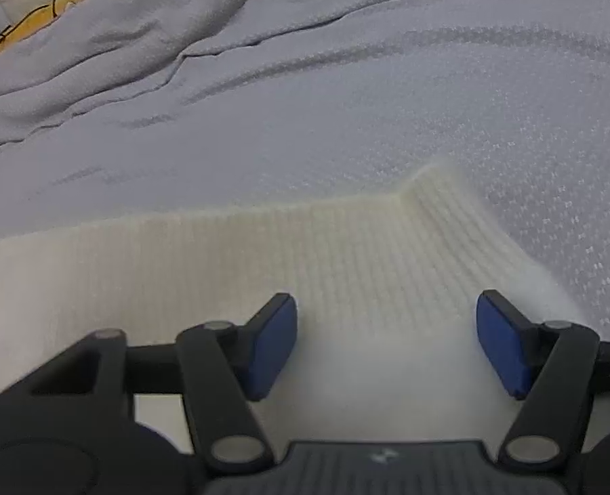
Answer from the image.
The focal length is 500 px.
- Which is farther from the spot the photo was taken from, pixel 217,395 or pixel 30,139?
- Pixel 30,139, I'd say.
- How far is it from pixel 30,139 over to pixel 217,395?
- 610 mm or so.
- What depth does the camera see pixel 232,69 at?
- It's about 442 mm away.
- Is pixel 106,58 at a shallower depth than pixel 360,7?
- Nope.
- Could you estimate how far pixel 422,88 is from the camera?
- I'd say 304 mm.
